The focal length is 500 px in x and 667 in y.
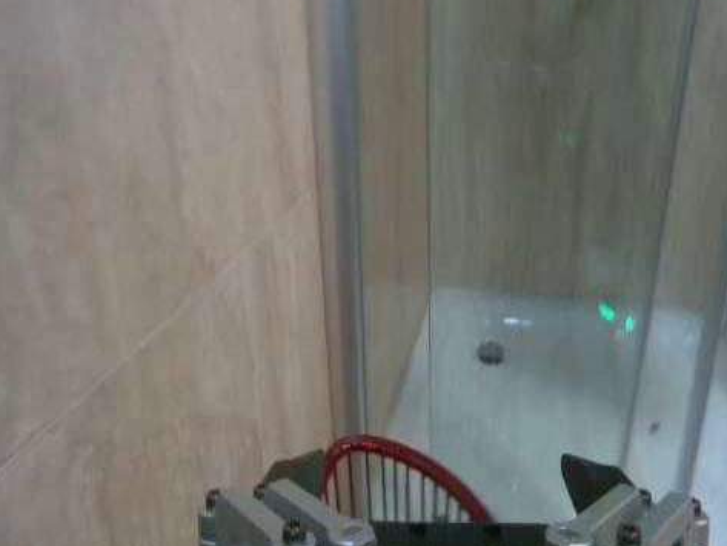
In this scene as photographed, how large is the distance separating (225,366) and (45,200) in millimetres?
182

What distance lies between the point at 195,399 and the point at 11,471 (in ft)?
0.451

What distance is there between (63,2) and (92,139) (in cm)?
4.8

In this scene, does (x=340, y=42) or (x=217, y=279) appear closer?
(x=217, y=279)

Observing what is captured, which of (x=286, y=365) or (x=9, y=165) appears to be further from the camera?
(x=286, y=365)

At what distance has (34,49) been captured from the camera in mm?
244

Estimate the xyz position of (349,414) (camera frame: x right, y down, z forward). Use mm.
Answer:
(-17, 137, 650)

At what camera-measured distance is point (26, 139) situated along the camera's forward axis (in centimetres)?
24.3

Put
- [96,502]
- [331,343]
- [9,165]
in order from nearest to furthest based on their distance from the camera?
[9,165]
[96,502]
[331,343]

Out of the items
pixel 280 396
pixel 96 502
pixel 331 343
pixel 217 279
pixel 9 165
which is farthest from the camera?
pixel 331 343

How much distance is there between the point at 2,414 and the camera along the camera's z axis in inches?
9.51

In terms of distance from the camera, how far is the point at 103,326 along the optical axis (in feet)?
0.959

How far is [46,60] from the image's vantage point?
249 millimetres

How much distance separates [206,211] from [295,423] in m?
0.243

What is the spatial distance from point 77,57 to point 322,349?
38.5cm

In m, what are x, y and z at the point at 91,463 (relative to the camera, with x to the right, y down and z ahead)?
(-0.149, 0.079, 0.292)

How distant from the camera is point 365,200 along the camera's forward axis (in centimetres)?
57.9

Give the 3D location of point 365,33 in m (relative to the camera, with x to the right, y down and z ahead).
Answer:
(0.003, -0.186, 0.532)

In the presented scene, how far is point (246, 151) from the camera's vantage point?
415 millimetres

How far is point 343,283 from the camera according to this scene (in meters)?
0.604

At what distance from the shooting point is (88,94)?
0.271 m

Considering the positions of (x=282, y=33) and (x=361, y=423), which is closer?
(x=282, y=33)

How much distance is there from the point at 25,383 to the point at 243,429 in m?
0.216
